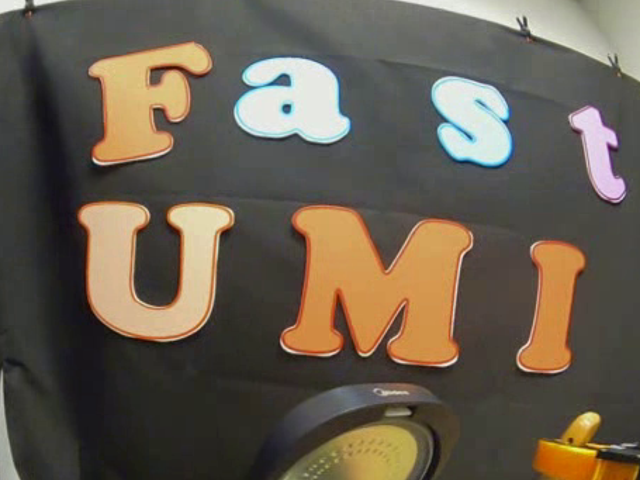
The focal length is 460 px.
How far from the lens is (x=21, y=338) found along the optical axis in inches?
31.95

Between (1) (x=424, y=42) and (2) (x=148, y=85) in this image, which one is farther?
(1) (x=424, y=42)

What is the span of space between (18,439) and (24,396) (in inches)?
5.39

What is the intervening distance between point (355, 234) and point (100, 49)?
73.8 cm

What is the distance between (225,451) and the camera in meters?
0.83

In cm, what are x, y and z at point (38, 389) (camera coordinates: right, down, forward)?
(-62.9, 38.6, 82.1)

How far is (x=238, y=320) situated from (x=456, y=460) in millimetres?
599

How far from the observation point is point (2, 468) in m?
0.76

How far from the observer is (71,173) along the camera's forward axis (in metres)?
0.86

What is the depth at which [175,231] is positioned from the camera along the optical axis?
0.86 metres

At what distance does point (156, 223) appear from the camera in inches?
33.97

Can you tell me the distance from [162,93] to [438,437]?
2.883 feet

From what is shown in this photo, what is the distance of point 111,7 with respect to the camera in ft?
3.00

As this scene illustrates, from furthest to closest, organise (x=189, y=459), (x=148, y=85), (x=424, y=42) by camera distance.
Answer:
(x=424, y=42)
(x=148, y=85)
(x=189, y=459)

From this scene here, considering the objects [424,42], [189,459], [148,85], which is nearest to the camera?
[189,459]

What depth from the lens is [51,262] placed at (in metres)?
0.86

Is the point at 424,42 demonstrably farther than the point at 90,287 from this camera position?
Yes

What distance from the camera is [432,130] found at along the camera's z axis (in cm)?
94.7

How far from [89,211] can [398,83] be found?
2.482 ft

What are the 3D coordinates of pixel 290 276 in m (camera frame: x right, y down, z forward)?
(-0.057, 0.080, 0.866)

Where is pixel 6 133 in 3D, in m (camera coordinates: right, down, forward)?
(-0.686, -0.323, 0.838)

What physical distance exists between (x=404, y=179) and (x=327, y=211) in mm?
187
